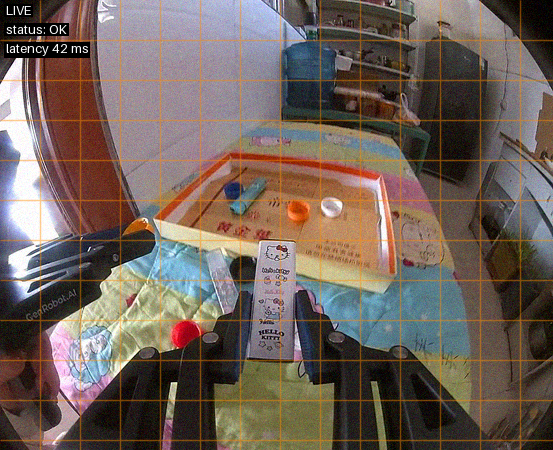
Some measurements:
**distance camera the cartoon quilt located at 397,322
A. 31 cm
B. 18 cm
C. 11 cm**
B.

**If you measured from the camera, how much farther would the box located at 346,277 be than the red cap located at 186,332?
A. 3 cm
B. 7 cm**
A.

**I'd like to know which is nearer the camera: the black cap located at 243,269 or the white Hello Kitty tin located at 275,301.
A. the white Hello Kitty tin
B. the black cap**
A.

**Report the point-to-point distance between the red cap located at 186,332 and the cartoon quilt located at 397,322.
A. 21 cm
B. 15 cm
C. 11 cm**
A.

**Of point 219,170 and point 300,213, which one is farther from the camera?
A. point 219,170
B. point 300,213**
A.

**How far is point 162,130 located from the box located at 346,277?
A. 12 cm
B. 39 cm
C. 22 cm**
B.

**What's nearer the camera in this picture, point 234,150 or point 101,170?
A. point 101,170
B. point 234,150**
A.

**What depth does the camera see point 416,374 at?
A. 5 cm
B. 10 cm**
A.

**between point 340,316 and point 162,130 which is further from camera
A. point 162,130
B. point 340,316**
A.

